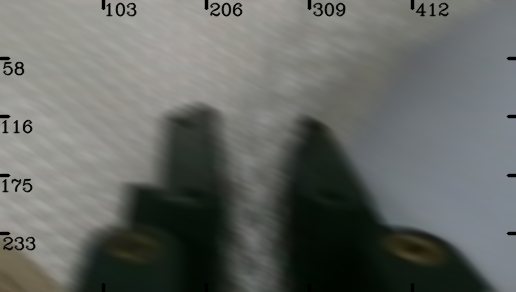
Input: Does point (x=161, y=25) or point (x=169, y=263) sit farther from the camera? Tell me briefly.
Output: Farther: point (x=161, y=25)
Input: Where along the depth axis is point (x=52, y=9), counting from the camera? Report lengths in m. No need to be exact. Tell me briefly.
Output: That's 0.15 m.
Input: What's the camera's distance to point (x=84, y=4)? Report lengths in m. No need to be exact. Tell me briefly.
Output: Depth: 0.15 m.
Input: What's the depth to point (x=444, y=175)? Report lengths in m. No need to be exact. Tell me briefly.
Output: That's 0.15 m.
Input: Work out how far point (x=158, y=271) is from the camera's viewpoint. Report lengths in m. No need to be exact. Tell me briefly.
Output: 0.06 m.
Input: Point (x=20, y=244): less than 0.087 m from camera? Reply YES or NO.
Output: NO
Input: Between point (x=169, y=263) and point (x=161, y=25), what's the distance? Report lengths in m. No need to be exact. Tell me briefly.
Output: They're about 0.09 m apart.
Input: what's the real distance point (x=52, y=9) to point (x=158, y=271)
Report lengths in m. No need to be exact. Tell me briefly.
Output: Best guess: 0.10 m.
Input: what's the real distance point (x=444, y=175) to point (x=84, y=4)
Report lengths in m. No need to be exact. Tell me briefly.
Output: Roughly 0.10 m.
